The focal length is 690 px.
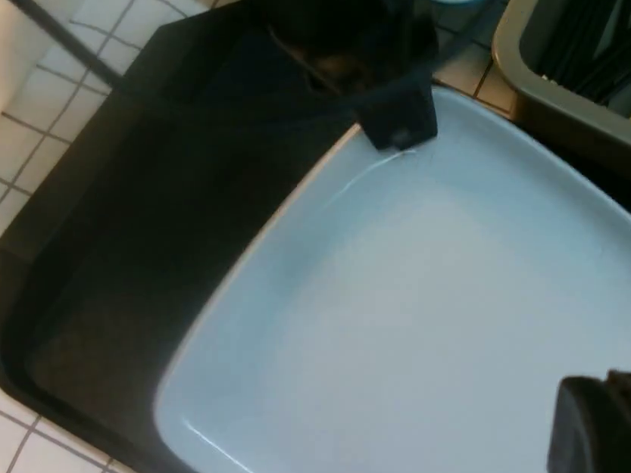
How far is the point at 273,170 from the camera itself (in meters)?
0.44

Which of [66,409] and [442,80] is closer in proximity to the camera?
[66,409]

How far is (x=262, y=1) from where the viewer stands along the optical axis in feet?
0.83

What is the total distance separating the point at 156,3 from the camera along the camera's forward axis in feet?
1.57

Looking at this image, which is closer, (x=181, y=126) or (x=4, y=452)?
(x=4, y=452)

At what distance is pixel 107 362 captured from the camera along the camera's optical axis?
0.41 metres

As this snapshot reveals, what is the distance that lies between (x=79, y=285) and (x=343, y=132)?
7.51 inches

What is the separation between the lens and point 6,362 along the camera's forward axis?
0.41 meters

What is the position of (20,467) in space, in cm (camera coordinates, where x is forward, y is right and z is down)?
(39.7, -16.6, 13.1)

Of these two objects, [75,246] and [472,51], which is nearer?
[75,246]

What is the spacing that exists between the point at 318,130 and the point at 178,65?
9.7 centimetres

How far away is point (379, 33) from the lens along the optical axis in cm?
26.1

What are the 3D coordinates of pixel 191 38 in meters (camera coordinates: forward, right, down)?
(0.448, -0.079, -0.127)

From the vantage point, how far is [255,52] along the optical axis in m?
0.47

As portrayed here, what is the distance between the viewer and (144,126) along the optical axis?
0.43m

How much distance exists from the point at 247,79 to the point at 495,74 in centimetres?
17.1

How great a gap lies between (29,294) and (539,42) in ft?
1.15

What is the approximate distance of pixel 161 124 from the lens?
441mm

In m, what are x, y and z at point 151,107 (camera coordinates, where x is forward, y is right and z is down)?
(0.431, -0.100, -0.079)

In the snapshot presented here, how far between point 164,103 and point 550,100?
23.0 cm
